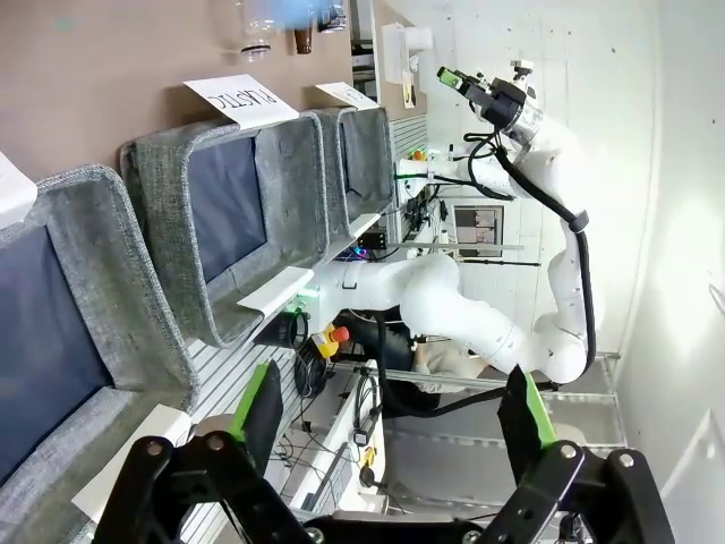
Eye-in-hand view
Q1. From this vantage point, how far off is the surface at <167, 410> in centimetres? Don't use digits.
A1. Thirty-two centimetres

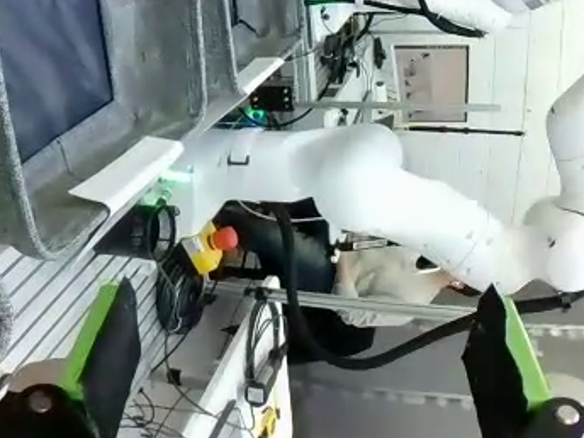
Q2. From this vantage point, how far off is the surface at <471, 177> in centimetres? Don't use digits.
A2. Three hundred fifty-nine centimetres

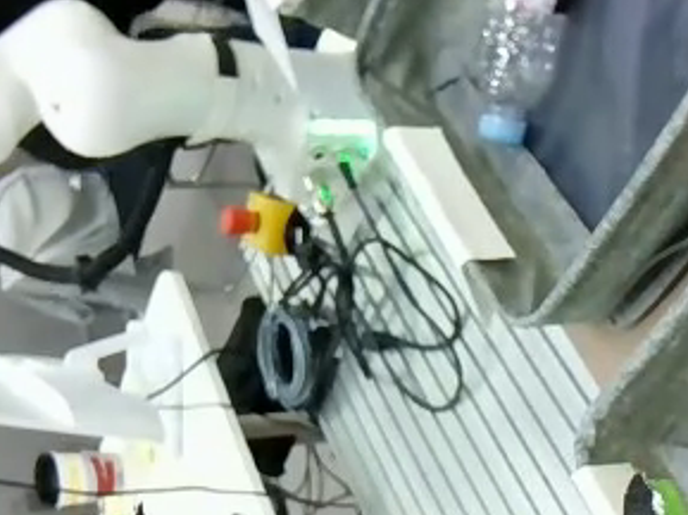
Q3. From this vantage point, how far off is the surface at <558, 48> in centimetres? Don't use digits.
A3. Fifty-seven centimetres

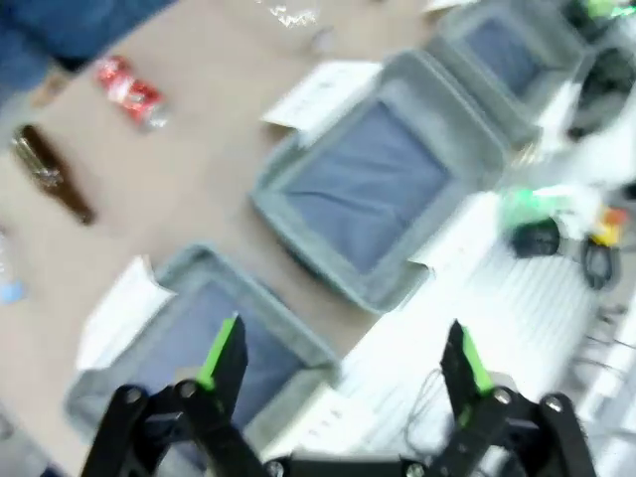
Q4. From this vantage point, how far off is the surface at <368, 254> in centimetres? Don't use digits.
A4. Forty-seven centimetres

